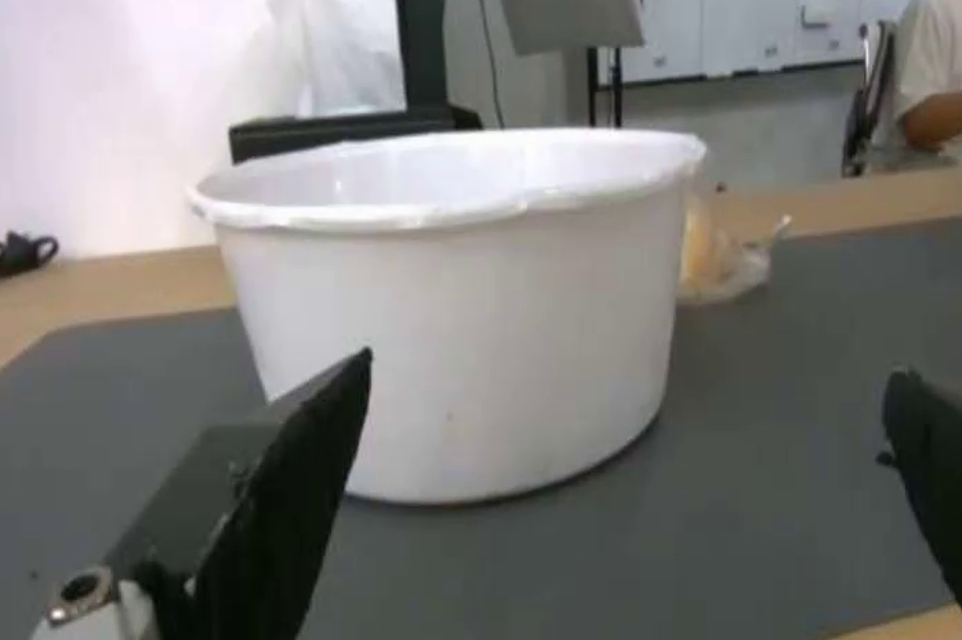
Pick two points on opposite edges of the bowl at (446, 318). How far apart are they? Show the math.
Physical size ≈ 17.8 cm
Edges: (244, 327), (673, 308)
Size in pixels = √((673 - 244)² + (327 - 308)²) = 429 px
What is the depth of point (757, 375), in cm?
36.4
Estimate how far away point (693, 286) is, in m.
0.46
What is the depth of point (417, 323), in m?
0.24
